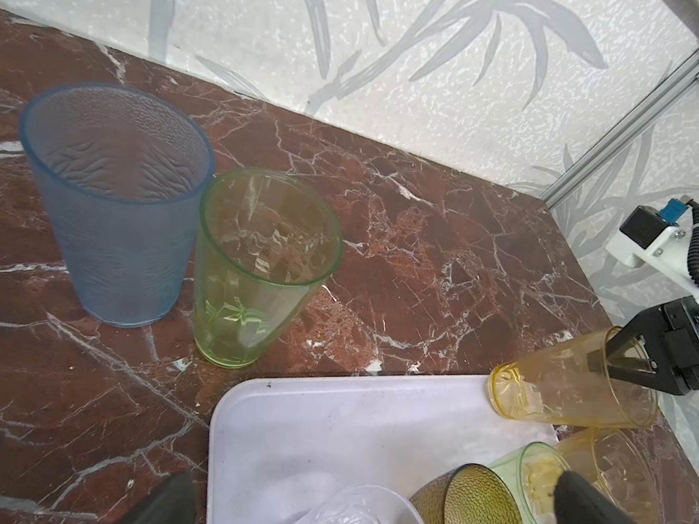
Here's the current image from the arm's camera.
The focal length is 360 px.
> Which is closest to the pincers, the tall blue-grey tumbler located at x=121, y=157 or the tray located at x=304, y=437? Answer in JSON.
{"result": "tray"}
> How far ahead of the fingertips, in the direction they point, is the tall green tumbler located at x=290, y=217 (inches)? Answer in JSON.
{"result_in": 7.2}
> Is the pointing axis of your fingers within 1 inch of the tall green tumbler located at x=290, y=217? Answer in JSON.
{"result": false}
